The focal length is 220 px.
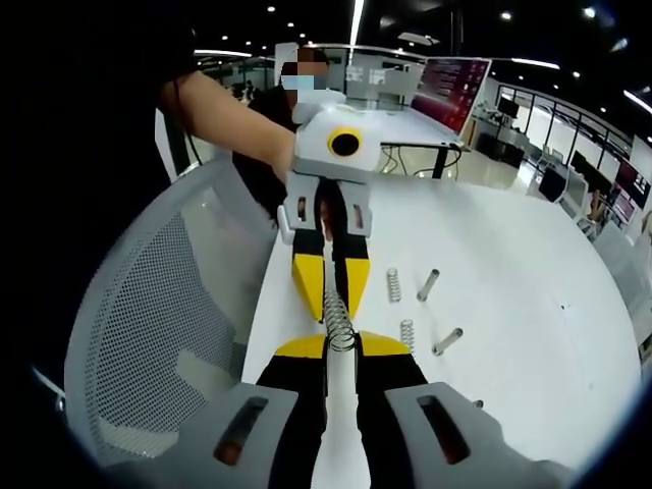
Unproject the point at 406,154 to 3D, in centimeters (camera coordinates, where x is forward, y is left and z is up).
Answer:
(297.8, -109.7, 129.9)

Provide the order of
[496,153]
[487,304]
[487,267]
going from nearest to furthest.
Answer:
[487,304] → [487,267] → [496,153]

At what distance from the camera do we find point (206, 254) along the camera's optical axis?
0.242 meters

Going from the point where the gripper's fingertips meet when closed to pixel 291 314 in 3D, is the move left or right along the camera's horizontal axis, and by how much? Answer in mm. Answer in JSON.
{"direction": "left", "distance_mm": 60}

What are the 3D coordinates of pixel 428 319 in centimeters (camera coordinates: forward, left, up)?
(26.2, -12.8, -10.9)

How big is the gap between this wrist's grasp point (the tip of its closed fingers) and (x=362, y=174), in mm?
140

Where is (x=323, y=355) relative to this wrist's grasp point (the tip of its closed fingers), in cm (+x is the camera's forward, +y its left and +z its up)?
(-4.1, 0.9, 1.2)

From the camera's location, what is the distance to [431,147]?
43.4 centimetres

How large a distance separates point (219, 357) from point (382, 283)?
0.817 feet

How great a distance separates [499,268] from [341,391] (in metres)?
0.360

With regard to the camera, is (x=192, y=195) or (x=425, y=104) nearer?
(x=192, y=195)

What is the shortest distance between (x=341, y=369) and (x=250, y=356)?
0.358 feet

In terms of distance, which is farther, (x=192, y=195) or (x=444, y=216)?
(x=444, y=216)

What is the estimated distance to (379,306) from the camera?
28.0 cm

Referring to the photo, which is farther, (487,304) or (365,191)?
(487,304)

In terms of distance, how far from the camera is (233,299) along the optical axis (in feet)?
0.871

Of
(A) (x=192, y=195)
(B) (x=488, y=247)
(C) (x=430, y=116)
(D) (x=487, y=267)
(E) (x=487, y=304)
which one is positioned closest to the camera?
(A) (x=192, y=195)

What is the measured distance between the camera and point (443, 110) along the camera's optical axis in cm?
45.3

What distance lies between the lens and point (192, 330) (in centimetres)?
19.5

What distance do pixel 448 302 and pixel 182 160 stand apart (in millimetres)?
2780

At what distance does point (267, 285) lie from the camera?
11.73 inches

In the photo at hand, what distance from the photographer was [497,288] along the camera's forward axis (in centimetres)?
29.4

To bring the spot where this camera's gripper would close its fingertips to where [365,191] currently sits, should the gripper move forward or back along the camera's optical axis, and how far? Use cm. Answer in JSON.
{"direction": "forward", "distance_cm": 8.1}

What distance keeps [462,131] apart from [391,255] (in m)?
0.344

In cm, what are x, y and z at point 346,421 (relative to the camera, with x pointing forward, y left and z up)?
(16.6, -1.3, -18.9)

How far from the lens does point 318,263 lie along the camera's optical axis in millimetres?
161

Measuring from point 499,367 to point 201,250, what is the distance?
428 millimetres
